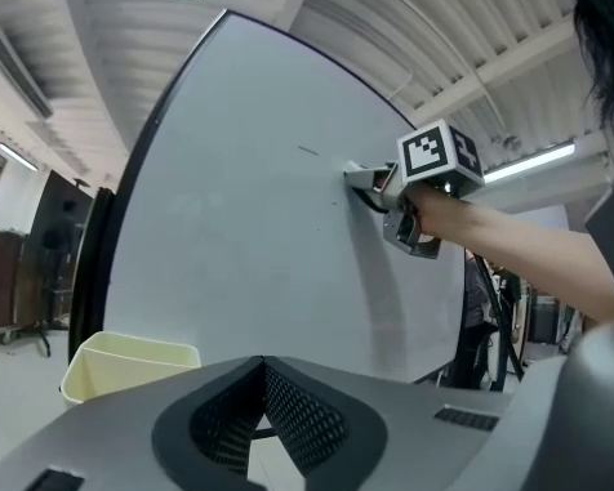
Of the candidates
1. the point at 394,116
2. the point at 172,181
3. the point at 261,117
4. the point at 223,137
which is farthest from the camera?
the point at 394,116

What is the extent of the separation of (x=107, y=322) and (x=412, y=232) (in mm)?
386

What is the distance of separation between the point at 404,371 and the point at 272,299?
0.460 meters

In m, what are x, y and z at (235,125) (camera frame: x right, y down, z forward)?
(-0.104, -0.190, 0.265)

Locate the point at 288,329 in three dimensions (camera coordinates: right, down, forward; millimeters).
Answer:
(-25, 124, 271)

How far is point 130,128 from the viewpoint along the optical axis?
1.839m

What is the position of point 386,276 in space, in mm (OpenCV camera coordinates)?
(177, 66, 424)

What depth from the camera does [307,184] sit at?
326 mm

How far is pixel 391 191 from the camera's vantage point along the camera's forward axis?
25.0cm

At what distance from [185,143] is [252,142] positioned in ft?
0.332

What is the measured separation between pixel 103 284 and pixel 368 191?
0.378 m

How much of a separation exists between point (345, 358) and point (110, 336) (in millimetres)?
367

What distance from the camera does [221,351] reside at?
0.693 feet

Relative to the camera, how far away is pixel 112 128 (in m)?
1.729

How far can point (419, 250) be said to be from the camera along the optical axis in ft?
0.831

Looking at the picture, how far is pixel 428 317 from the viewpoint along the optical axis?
0.553 meters

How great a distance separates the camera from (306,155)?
13.19 inches

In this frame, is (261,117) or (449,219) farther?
(261,117)

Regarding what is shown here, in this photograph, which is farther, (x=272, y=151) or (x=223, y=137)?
(x=272, y=151)

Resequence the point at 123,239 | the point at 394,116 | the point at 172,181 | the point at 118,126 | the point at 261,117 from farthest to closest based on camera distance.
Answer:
the point at 118,126 > the point at 394,116 > the point at 261,117 > the point at 172,181 > the point at 123,239

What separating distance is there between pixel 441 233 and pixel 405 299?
0.298 m

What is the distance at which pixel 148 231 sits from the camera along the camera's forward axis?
18.3 cm

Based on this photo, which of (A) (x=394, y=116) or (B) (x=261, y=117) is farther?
(A) (x=394, y=116)
